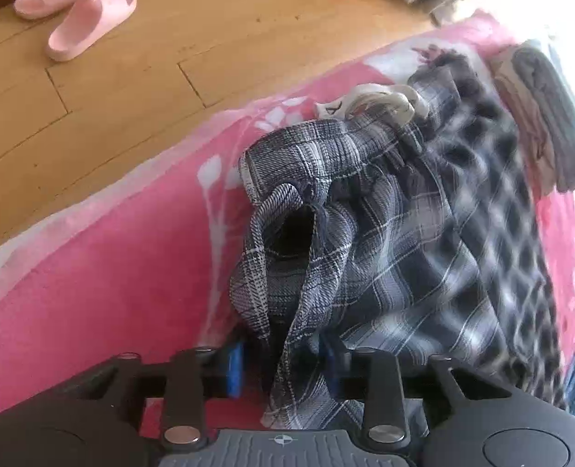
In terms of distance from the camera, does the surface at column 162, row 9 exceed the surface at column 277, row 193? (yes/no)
Yes
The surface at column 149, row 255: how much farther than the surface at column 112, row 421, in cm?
9.1 cm
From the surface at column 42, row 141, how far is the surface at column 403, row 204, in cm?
61.9 cm
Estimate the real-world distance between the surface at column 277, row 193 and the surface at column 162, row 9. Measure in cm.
77.0 cm
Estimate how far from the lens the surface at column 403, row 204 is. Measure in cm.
20.9 cm
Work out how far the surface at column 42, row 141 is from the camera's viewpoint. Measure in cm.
49.9 cm
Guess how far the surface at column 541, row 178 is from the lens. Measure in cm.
43.3 cm
